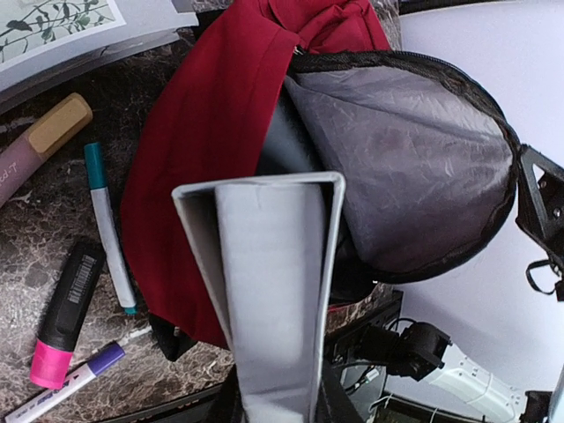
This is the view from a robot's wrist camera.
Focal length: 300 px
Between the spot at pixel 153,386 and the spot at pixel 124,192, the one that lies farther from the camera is the spot at pixel 153,386.
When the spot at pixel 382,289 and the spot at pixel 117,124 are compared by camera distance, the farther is the spot at pixel 382,289.
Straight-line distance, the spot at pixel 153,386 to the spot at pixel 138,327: 6.1 cm.
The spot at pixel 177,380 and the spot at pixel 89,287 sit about 12.6 cm from each other.
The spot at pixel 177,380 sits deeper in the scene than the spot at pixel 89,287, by 6.6 cm.
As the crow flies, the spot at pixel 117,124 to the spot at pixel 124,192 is 5.0 cm.
